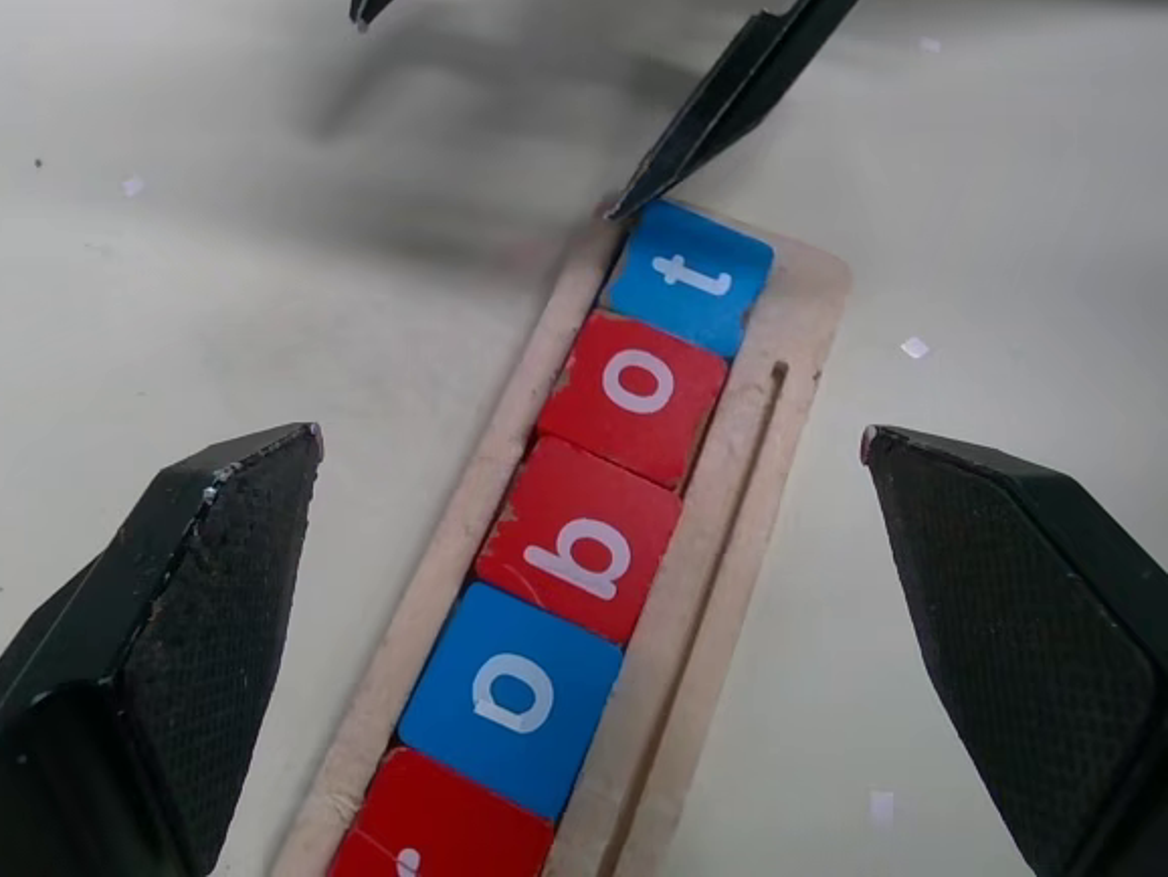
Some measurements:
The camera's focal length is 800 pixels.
The tile at pixel column 514, row 686 is roughly 3.2 centimeters across.
